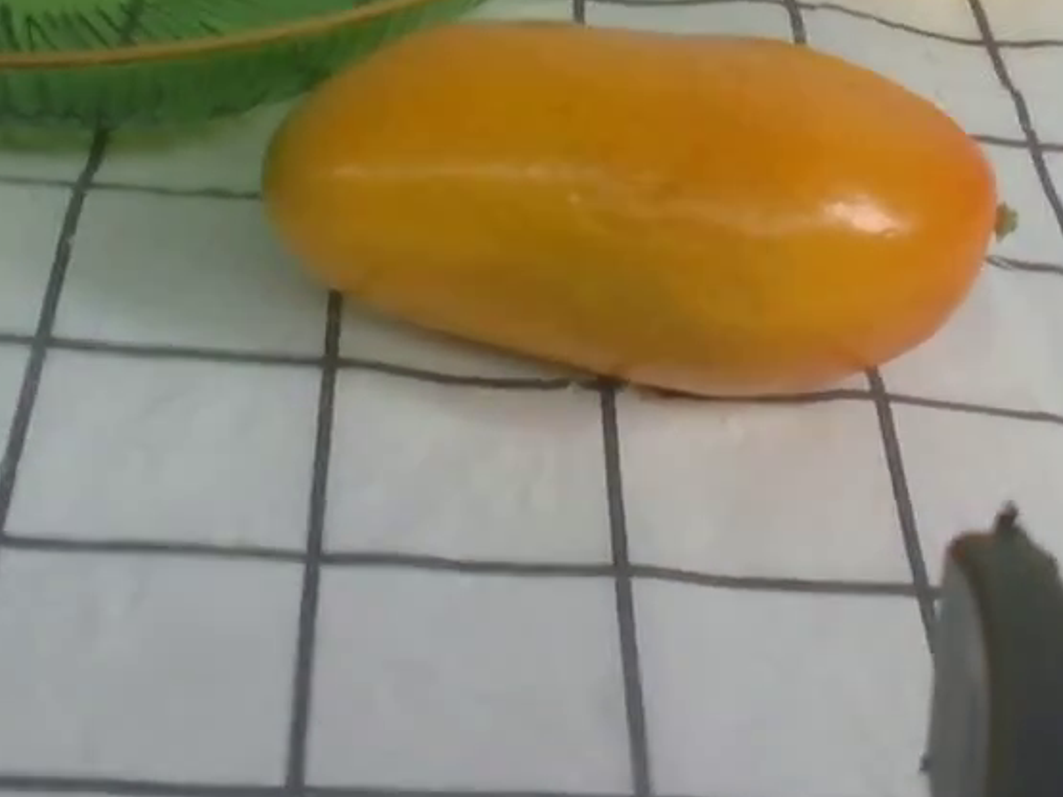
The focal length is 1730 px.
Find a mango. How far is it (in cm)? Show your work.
Location: (627, 198)
Opposite edges: (265, 180), (995, 237)
Size in pixels = sqrt((995 - 265)**2 + (237 - 180)**2) = 732 px
True size ~ 11.6 cm
Depth = focal length * true size / size in pixels = 1730 * 11.6 / 732 = 27.4 cm
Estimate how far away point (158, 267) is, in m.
0.306
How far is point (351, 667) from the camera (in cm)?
24.9
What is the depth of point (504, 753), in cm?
24.1
